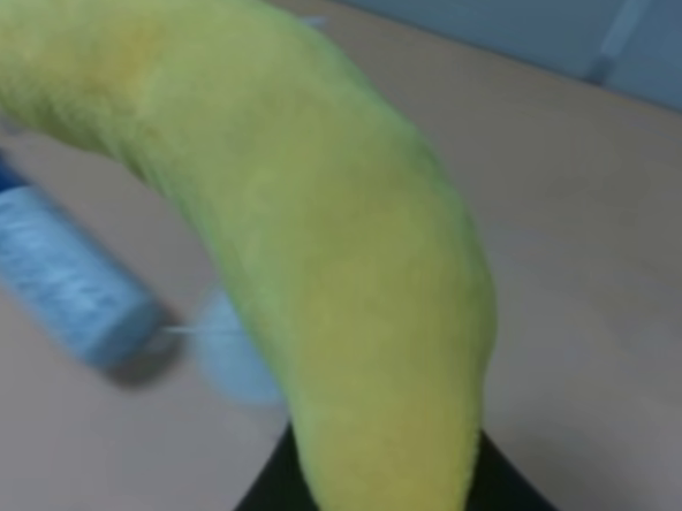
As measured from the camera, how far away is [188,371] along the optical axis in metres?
0.397

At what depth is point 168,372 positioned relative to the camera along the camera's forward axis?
39.7 centimetres

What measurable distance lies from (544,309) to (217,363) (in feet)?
0.623

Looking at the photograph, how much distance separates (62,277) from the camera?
0.350 meters

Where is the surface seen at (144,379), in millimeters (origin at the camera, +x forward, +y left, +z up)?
(396, 110, -69)

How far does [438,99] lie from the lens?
17.98 inches

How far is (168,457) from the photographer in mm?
382

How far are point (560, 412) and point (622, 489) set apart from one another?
0.049 m

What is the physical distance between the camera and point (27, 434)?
0.387 meters

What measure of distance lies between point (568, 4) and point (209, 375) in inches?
11.94

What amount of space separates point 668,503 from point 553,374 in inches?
3.36

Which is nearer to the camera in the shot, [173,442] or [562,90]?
[173,442]

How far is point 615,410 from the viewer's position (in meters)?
0.385

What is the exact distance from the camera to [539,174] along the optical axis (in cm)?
43.6

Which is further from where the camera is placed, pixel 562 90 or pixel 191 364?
pixel 562 90

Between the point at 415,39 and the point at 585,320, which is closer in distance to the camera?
the point at 585,320

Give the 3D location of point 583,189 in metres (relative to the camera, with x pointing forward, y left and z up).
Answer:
(0.432, -0.149, 0.041)

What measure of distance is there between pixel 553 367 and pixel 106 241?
0.270 metres

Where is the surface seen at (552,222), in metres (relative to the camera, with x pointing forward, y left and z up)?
(0.424, -0.128, 0.020)

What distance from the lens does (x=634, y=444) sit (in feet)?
1.240
